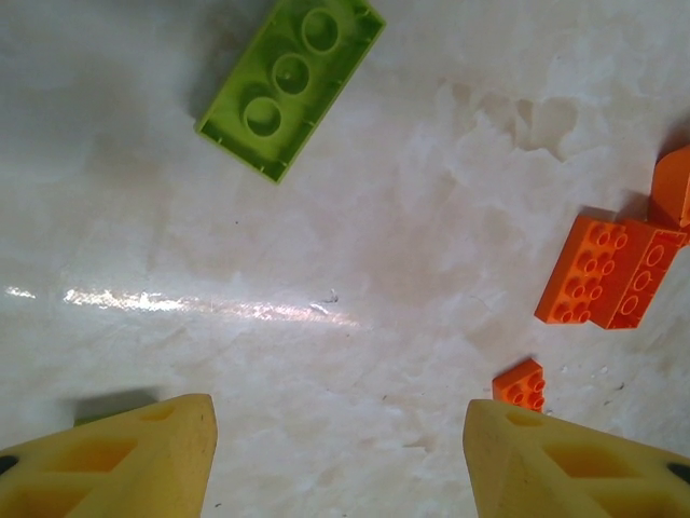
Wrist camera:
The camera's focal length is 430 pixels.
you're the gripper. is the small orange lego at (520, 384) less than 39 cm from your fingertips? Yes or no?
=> Yes
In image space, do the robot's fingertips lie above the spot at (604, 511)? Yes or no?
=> Yes
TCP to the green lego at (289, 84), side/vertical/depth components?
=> 1.7 cm left; 6.4 cm up; 7.8 cm forward
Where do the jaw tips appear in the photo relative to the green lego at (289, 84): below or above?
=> Below
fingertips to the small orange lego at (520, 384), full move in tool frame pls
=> 11.0 cm right; 11.0 cm down; 13.2 cm forward
